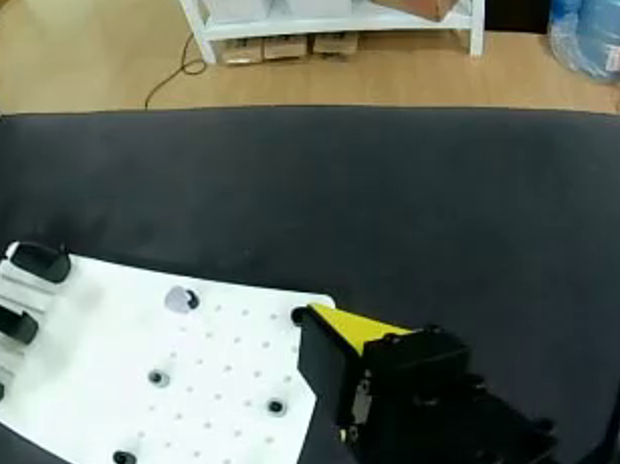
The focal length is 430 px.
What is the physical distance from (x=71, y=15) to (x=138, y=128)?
106.25 inches

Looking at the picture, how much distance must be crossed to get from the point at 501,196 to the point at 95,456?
0.341 m

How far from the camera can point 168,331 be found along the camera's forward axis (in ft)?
0.921

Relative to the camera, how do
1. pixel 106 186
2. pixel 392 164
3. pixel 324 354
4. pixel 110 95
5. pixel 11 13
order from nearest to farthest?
pixel 324 354, pixel 392 164, pixel 106 186, pixel 110 95, pixel 11 13

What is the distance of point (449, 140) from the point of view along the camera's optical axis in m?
0.348

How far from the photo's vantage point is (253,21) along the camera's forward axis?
1557mm

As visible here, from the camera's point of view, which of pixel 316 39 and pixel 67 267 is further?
pixel 316 39

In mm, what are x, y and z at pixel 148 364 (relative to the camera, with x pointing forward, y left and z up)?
(268, 103, -93)

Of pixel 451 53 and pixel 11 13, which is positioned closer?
pixel 451 53

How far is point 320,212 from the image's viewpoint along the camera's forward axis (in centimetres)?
32.8

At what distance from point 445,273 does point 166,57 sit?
1.884 meters

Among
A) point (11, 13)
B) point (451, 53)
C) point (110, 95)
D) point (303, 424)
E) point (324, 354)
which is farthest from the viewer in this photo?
point (11, 13)

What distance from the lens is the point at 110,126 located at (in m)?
0.421

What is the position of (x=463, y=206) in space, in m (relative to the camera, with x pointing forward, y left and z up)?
(0.314, -0.119, 0.014)

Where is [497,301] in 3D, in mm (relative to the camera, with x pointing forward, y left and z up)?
(273, -132, -50)

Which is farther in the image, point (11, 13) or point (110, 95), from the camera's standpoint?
point (11, 13)

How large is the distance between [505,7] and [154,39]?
1716 mm

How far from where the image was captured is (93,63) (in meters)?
1.881

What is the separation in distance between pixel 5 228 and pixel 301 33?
1.453 meters

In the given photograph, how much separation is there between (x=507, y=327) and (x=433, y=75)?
55.70 inches

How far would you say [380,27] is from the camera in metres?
1.473

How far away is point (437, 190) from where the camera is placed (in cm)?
32.5

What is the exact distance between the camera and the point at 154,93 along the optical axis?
1.660 m
